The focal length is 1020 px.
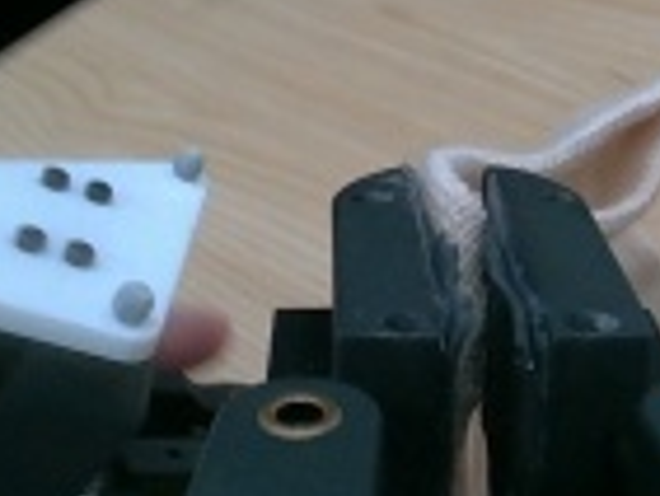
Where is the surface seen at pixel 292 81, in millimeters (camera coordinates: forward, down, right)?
(427, -70, -15)

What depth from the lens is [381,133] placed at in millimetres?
384

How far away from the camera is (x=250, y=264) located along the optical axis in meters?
0.35

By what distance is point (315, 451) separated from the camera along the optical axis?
7.0 centimetres

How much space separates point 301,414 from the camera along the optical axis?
7.6 centimetres

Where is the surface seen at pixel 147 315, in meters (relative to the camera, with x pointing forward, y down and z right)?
(0.142, 0.009, -0.025)

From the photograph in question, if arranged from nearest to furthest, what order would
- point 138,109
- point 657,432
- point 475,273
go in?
1. point 657,432
2. point 475,273
3. point 138,109

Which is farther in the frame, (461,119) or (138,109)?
(138,109)

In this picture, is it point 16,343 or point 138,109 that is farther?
point 138,109

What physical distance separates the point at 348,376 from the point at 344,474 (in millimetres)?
14

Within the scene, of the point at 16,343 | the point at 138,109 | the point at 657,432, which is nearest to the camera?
the point at 657,432

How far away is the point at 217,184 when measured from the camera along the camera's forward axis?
1.280ft

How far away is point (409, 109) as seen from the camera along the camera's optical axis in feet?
1.28

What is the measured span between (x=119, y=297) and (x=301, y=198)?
232mm

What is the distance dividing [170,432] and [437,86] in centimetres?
22.5

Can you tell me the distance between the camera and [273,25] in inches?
18.20

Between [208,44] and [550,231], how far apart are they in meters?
0.39

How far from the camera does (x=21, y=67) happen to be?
50.2 centimetres

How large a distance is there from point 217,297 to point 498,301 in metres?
0.26

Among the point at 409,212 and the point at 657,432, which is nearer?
the point at 657,432

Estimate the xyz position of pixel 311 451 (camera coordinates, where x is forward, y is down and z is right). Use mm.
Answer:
(70, 14, -1)

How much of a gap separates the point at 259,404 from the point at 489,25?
36.3 cm

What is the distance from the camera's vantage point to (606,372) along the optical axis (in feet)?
0.26
